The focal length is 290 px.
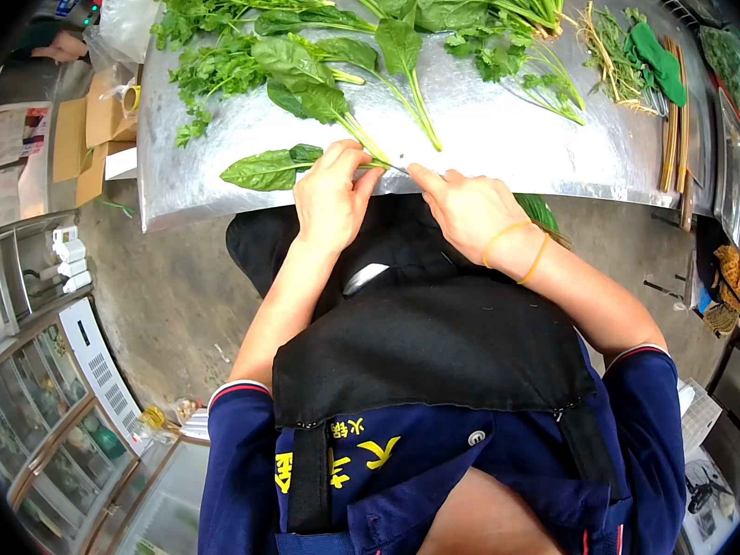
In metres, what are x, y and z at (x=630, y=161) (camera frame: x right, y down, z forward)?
(0.408, -0.185, 0.275)

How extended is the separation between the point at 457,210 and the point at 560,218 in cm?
103.5

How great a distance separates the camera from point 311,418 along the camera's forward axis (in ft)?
0.527

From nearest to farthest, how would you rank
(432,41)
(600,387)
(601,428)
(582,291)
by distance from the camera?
(601,428) → (600,387) → (582,291) → (432,41)

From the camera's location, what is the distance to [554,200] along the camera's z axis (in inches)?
37.71

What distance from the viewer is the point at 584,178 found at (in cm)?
29.8

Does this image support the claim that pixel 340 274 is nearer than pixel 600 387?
No

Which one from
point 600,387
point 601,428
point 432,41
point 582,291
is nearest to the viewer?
point 601,428

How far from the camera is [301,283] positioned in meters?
0.288

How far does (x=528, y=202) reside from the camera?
80.3 centimetres

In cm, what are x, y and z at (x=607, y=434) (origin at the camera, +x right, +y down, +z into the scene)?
(15.0, 10.0, 11.1)

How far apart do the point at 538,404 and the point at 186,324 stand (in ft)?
5.233

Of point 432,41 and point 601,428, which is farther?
point 432,41

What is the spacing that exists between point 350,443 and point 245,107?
39.6 cm

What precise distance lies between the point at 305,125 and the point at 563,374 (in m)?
0.364

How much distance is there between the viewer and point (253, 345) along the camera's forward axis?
0.957 ft

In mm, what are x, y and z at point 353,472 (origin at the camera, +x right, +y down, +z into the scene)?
(-10, 111, 135)

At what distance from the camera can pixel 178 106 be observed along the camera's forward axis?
0.303 metres

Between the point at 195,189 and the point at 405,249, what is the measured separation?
0.316m

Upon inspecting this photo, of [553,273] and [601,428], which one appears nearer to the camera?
[601,428]

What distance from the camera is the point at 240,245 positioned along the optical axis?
53.6 centimetres

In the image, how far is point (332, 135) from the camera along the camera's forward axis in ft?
1.010

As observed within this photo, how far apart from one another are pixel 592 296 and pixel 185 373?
184.1 centimetres
